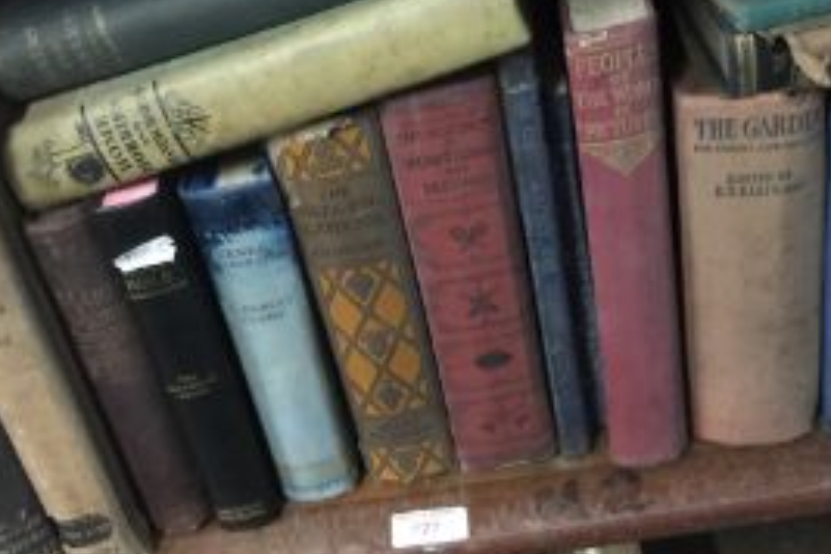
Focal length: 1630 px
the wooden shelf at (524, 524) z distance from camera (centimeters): 86.4
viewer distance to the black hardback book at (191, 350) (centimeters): 80.7
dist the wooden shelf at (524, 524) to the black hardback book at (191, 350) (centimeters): 20.0
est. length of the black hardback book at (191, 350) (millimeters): 178
